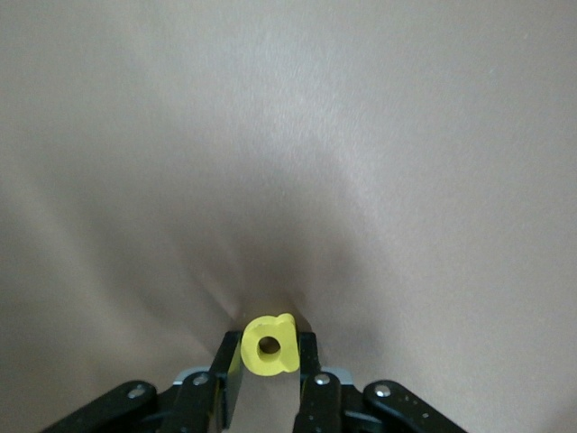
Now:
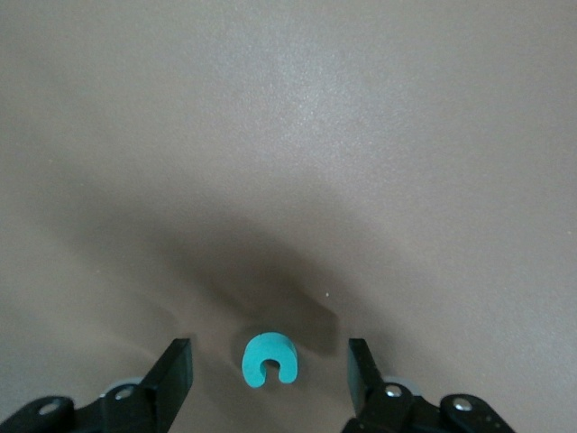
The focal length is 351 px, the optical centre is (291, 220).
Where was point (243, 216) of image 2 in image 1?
[65, 399]
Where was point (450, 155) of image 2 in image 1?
[272, 402]
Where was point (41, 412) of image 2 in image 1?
on the gripper
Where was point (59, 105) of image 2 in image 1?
out of view
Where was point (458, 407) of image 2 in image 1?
on the gripper
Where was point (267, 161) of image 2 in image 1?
[101, 359]
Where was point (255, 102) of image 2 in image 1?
[105, 305]
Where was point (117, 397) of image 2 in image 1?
on the gripper
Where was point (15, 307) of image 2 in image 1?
out of view
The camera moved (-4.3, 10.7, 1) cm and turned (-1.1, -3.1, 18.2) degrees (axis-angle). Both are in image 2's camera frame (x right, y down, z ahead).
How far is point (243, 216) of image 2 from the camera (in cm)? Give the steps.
Same point in image 1: (65, 399)
Lens distortion: small
With the camera's turn undone = (65, 399) rotated by (1.1, 3.1, -18.2) degrees = (156, 442)
Shift in y = 442 − 216 = 226 px
Pixels from centre = 442 − 220 = 222 px
Depth = (focal length × move down − pixels from centre × move ahead) / shift = (351 × 10.7 − 222 × 1) / 226 = (3755.7 − 222) / 226 = 3533.7 / 226 = 15.6 cm
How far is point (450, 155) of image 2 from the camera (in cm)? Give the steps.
Same point in image 1: (272, 402)
Lens distortion: small
With the camera's turn undone = (272, 402) rotated by (1.1, 3.1, -18.2) degrees = (347, 388)
Shift in y = 388 − 155 = 233 px
Pixels from centre = 388 − 220 = 168 px
Depth = (focal length × move down − pixels from centre × move ahead) / shift = (351 × 10.7 − 168 × 1) / 233 = (3755.7 − 168) / 233 = 3587.7 / 233 = 15.4 cm
